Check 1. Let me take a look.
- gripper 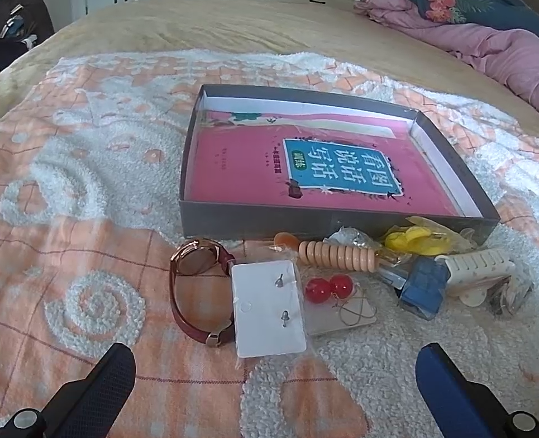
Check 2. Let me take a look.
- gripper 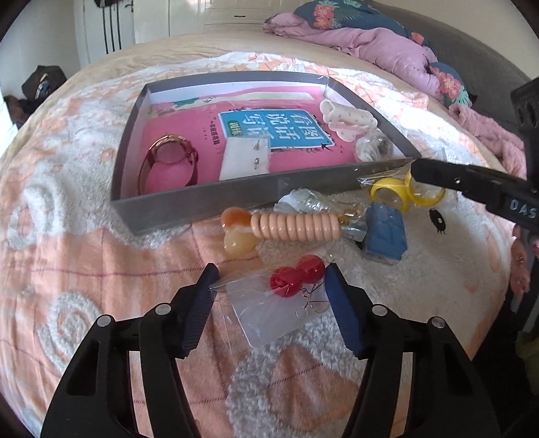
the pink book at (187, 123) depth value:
9 inches
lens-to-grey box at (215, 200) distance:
6 inches
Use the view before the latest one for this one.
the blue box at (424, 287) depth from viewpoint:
9 inches
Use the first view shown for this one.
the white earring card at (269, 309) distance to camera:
8 inches
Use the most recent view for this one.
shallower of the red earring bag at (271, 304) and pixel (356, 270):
the red earring bag at (271, 304)
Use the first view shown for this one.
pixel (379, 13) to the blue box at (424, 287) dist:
63 inches
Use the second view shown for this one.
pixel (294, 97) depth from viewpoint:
12 inches
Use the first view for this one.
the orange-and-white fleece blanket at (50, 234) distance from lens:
10 inches
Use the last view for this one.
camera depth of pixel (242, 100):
11 inches
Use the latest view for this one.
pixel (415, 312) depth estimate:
5 inches
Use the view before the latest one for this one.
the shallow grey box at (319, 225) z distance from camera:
11 inches
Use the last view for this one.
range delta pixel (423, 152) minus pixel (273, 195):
4 inches
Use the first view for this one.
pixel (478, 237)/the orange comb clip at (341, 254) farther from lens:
pixel (478, 237)
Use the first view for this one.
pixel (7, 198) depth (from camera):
11 inches
